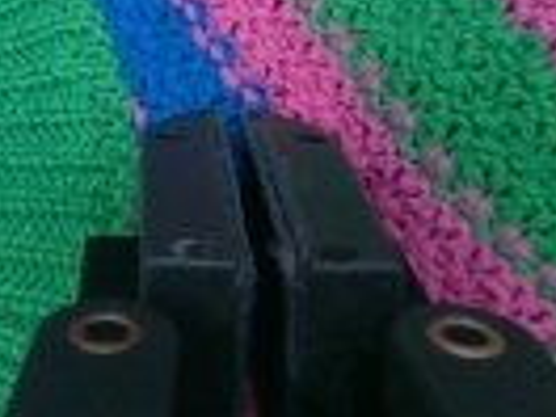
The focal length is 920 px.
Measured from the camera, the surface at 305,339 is 7.4 centimeters away.
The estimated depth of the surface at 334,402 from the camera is 7.6 centimeters.
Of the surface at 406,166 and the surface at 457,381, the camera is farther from the surface at 406,166.
